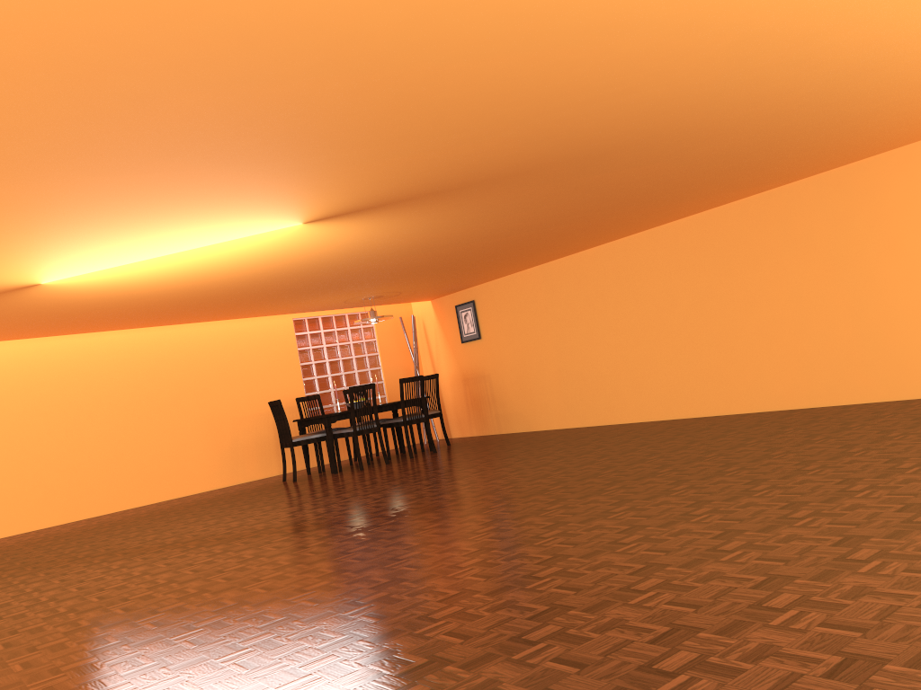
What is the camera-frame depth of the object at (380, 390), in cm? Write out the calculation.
Opposite edges: (377, 372), (383, 403)
Real span parallel to the image plane ≈ 34.0 cm
Span in the image = √((383 − 377)² + (403 − 372)²) = 32 px
Focal length ≈ 800 px
Distance = focal length × real span ÷ span in the image = 800 × 34.0 ÷ 32 = 850.0 cm
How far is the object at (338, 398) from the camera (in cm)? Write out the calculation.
Opposite edges: (336, 382), (340, 411)
Real span parallel to the image plane ≈ 30.2 cm
Span in the image = √((340 − 336)² + (411 − 382)²) = 29 px
Distance = focal length × real span ÷ span in the image = 800 × 30.2 ÷ 29 = 833.1 cm
